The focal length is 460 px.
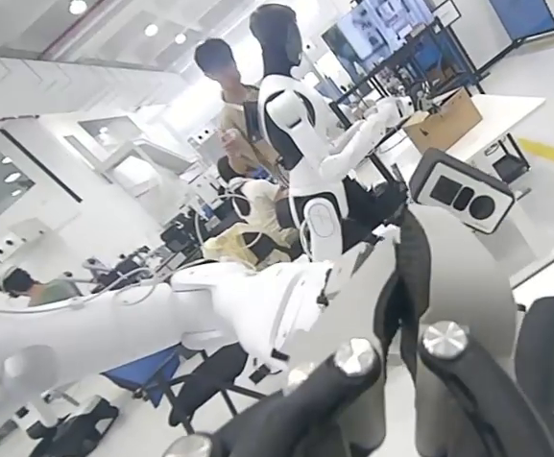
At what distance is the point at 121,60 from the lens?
22.643 feet

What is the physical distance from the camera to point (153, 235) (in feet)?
21.47

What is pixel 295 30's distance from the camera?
1.76 metres

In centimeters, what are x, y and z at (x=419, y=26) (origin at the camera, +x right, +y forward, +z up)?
(169.9, 481.7, 236.3)

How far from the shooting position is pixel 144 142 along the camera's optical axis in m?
6.57

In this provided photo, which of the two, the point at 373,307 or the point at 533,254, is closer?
the point at 373,307

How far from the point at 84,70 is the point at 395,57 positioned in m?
4.00

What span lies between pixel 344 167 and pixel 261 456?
5.732 feet

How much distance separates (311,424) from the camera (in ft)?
0.24

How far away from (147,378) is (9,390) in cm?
183.6

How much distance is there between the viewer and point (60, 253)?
645.4 cm

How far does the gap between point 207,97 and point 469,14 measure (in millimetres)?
3784

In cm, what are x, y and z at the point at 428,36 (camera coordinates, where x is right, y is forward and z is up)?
(179.1, 474.3, 223.4)

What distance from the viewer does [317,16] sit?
606.7cm

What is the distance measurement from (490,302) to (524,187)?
2560 millimetres

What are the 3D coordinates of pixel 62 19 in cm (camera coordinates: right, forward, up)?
(-240.8, 642.2, 256.3)

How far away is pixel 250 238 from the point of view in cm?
306.0

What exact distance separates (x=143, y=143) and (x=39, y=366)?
6.38 m

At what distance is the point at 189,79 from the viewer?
6.79m
